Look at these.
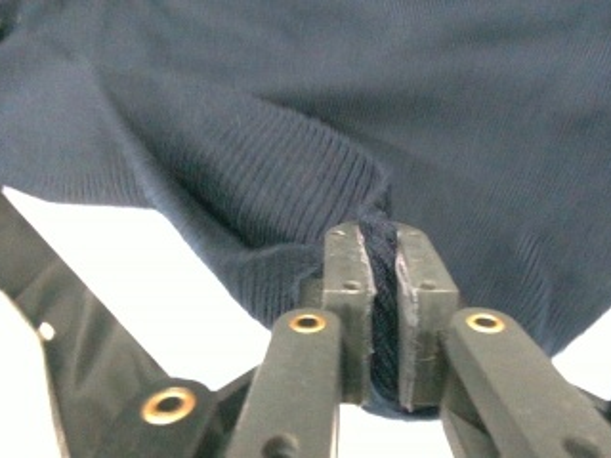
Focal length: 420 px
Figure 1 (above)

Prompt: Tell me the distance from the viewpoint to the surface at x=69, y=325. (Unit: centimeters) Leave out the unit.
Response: 30.1

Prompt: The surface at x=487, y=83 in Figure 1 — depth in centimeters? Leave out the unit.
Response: 17.1

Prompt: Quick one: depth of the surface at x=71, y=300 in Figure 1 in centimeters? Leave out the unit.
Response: 31.1

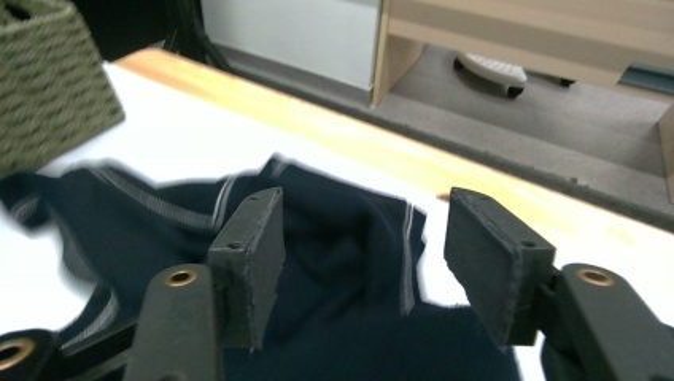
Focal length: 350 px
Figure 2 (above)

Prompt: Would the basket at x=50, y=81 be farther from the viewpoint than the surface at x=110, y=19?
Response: No

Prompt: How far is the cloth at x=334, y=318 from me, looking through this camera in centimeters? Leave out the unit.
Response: 23.5

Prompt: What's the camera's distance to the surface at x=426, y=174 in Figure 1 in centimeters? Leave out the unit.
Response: 16.7

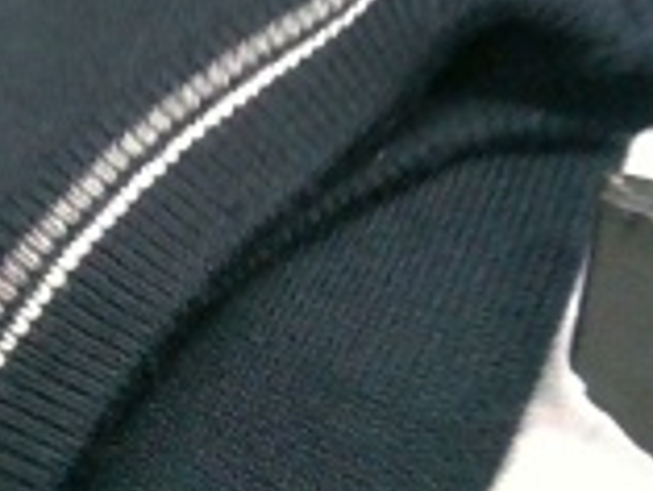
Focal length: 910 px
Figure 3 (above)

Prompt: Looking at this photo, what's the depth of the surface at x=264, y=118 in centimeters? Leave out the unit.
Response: 9.7

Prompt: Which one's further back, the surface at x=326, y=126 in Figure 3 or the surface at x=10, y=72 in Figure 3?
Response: surface at x=10, y=72 in Figure 3

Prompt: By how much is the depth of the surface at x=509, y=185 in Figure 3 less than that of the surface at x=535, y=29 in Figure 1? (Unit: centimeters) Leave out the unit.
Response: 6.4

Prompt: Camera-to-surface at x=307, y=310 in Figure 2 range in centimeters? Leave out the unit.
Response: 24.0

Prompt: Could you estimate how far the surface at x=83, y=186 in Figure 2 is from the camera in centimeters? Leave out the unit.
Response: 29.1

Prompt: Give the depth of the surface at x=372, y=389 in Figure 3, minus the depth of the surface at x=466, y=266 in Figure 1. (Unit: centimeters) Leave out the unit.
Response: -4.3

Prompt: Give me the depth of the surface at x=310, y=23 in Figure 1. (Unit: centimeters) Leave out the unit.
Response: 22.5

